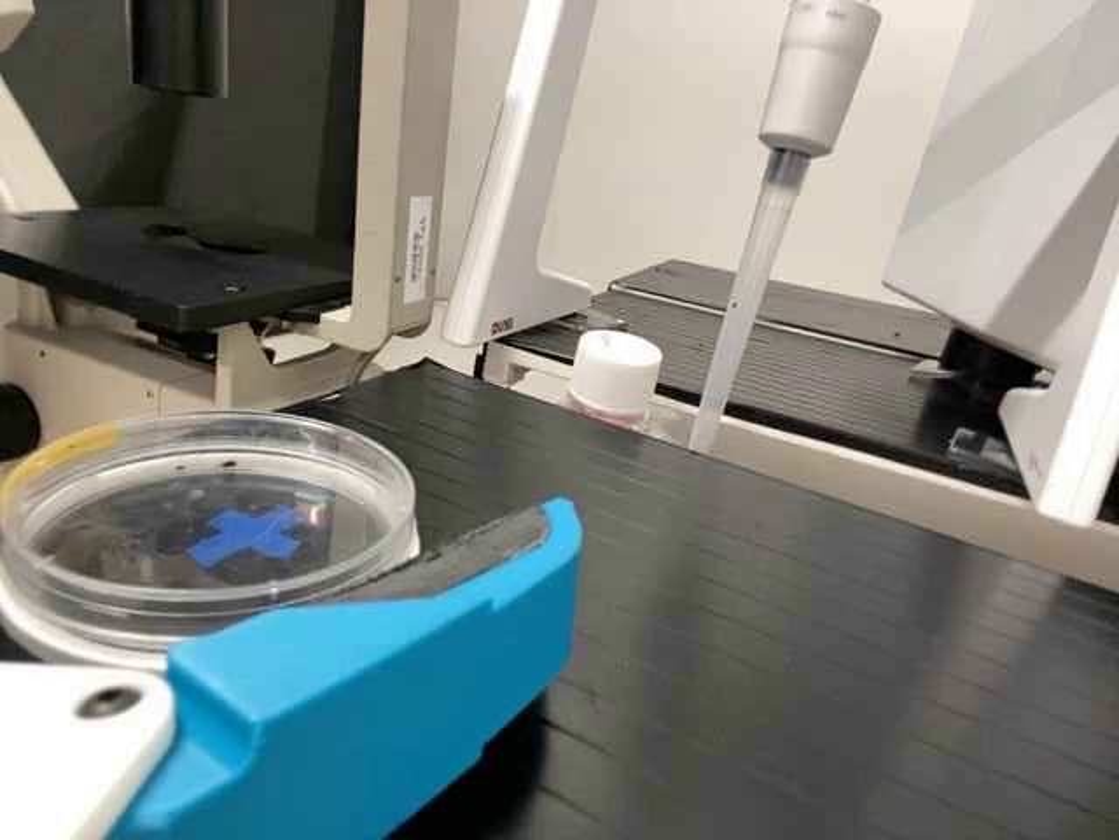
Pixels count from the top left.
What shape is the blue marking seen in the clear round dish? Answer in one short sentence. The blue marking is shaped like a cross.
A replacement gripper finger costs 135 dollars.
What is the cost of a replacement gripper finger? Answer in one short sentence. A replacement gripper finger costs 135 dollars.
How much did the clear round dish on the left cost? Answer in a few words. Can't tell from the photo.
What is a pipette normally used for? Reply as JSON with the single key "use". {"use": "drawing up and transferring liquids"}
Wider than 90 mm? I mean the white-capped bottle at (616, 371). No.
